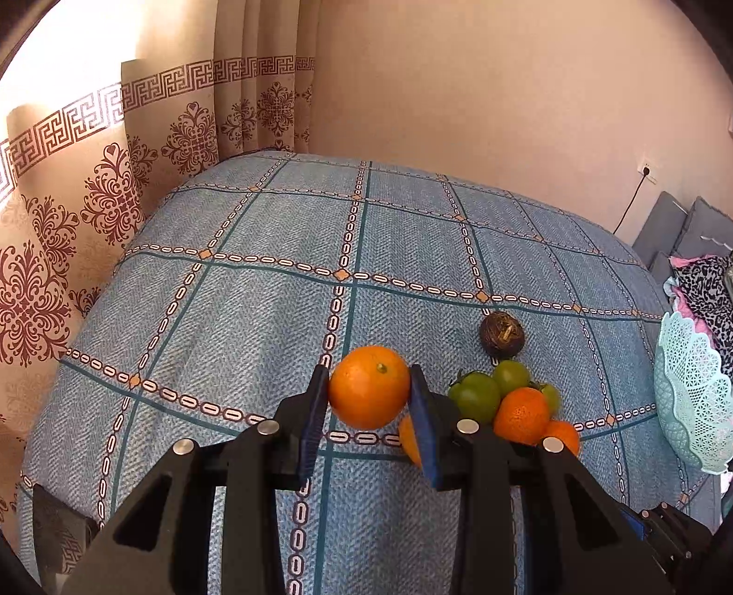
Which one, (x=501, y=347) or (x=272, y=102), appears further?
(x=272, y=102)

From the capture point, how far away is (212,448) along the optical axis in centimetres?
7.0

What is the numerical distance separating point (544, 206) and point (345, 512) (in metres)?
0.541

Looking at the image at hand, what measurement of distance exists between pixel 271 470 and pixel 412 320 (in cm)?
16.5

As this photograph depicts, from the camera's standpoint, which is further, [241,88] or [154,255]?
[241,88]

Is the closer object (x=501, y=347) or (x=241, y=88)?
(x=501, y=347)

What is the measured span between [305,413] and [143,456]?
128 millimetres

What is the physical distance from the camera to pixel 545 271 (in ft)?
0.933

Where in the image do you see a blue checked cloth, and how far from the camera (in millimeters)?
[276, 323], 191 millimeters

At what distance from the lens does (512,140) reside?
2.860 feet

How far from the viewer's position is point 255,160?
384 millimetres

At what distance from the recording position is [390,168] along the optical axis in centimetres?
42.4

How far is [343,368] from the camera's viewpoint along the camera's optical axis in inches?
4.33

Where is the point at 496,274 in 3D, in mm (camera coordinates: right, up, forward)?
(129, 23, 266)

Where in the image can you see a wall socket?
[647,172]

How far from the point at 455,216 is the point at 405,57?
81.1cm

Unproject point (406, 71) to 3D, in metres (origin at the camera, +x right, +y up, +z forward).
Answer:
(0.137, 0.776, 0.752)

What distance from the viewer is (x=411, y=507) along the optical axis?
0.126m

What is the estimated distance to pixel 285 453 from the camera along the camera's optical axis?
0.071m
